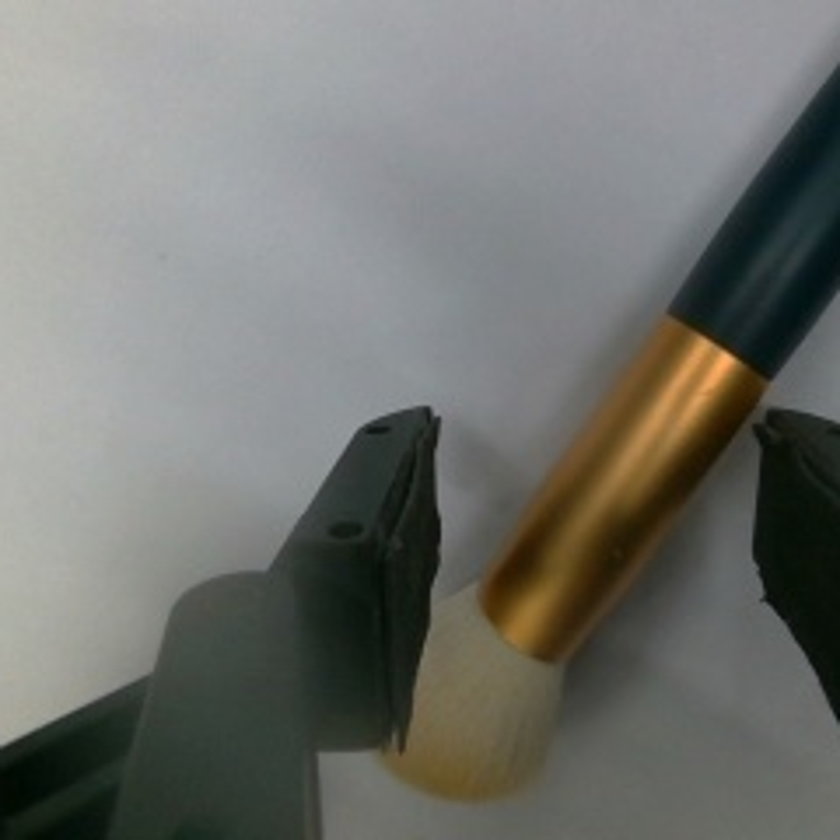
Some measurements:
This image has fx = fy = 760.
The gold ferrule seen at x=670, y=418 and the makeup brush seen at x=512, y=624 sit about 0.034 m from each other.
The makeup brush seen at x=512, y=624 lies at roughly 0.101 m from the camera.
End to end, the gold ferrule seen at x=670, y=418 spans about 0.047 m.
